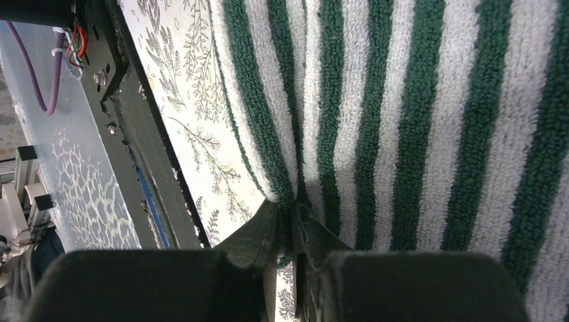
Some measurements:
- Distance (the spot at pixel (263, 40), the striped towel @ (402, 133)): 0.060 m
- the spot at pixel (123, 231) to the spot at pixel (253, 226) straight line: 0.306 m
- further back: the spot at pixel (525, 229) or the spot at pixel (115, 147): The spot at pixel (115, 147)
